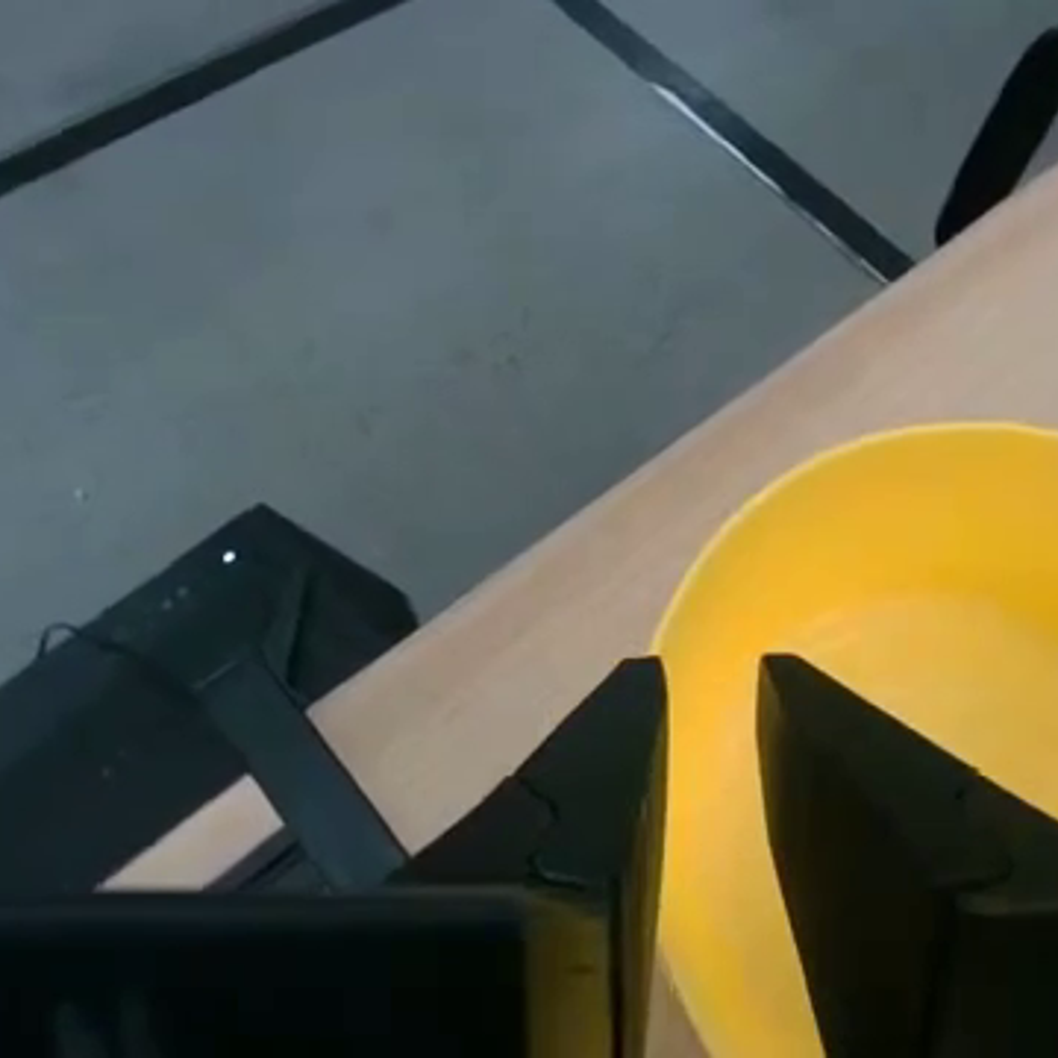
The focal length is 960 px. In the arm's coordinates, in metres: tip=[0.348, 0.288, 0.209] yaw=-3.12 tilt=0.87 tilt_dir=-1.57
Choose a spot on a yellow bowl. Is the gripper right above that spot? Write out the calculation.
Yellow bowl: pixel (1000, 574)
Where the gripper would land: (688, 823)
Offset right in the image ≈ 0.059 m
Offset up in the image ≈ 0.044 m
Image right, in the arm's axes = (cos(yaw), sin(yaw)) = (cos(-3.12), sin(-3.12)) = (-1.000, -0.022)
Image up, in the arm's axes = (-sin(yaw), cos(yaw)) = (0.022, -1.000)
Move = offset right × image right + offset up × image up = 0.059 × (-1.000, -0.022) + 0.044 × (0.022, -1.000) = (-0.058, -0.045) m
New position = tip + move = (0.348, 0.288) + (-0.058, -0.045) = (0.290, 0.243) m
Length of the move = √((-0.058)² + (-0.045)²) = 0.073 m
Lined up (within 0.02 m)? 0.073 ≥ 0.02, so no
